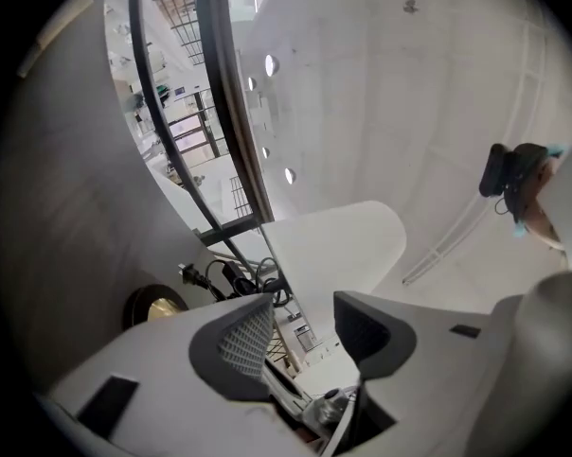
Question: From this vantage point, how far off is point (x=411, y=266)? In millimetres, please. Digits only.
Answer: 2543

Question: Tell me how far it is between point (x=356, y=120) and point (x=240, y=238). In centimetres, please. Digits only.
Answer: 358.0

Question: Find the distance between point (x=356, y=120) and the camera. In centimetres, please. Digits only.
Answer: 247.7

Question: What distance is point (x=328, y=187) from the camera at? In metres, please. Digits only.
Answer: 4.774

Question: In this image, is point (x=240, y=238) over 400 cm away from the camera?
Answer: no

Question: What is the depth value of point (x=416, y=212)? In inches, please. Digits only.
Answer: 82.6

